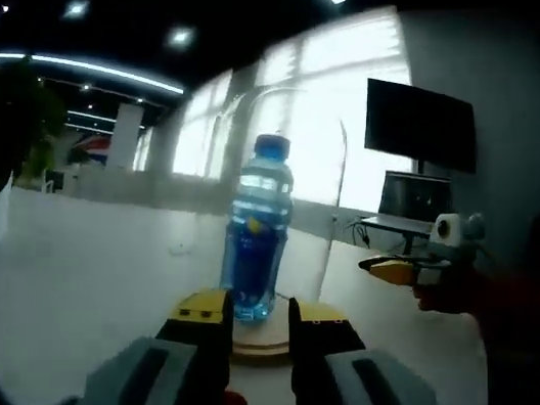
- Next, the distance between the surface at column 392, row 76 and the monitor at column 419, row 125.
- About 72.4 centimetres
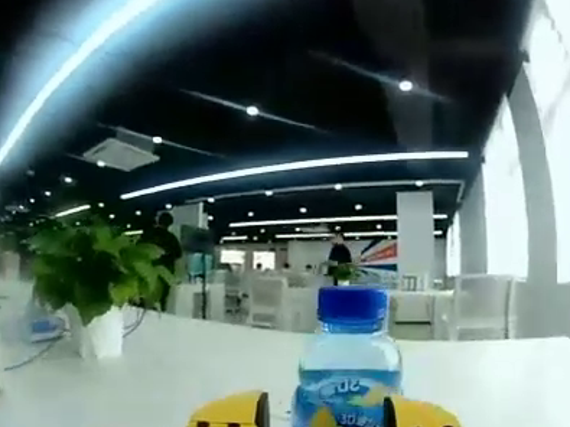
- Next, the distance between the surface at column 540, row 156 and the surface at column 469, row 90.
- About 126.4 centimetres
